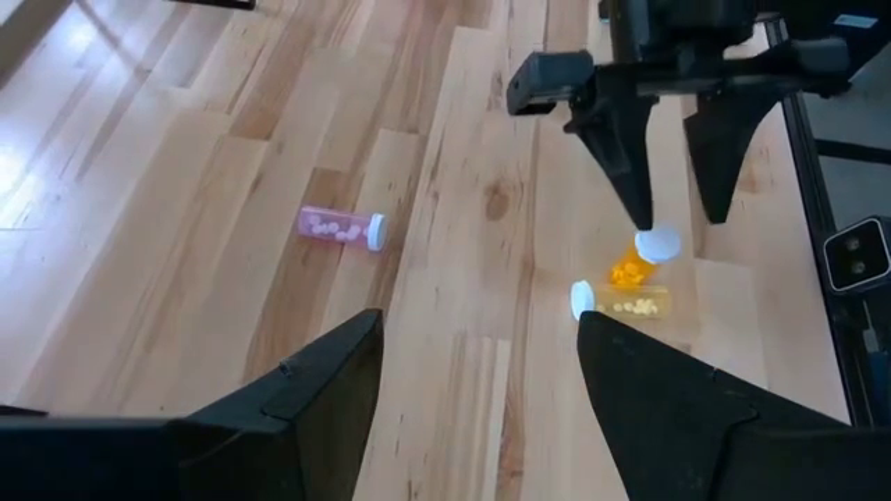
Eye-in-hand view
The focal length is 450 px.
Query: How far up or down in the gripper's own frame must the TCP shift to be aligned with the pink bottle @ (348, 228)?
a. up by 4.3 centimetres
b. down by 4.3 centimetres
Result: b
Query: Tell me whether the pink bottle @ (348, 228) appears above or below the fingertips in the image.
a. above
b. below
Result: a
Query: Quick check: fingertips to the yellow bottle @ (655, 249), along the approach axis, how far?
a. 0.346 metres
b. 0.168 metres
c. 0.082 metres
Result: b
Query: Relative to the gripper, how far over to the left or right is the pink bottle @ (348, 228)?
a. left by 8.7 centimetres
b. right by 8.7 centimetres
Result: a
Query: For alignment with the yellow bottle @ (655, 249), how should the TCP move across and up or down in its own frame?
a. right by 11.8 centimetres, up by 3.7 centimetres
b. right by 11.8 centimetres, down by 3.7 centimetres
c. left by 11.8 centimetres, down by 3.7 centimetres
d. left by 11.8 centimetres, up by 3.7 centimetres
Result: b
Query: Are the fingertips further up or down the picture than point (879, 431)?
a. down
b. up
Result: b
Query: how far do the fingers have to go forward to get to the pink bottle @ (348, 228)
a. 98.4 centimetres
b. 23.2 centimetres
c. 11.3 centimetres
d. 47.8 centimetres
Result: b
